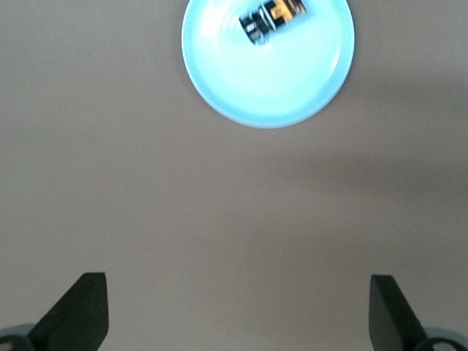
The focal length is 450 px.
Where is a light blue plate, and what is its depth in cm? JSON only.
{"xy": [275, 84], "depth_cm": 49.6}
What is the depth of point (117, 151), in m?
0.53
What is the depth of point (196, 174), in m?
0.53
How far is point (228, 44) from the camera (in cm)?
48.9
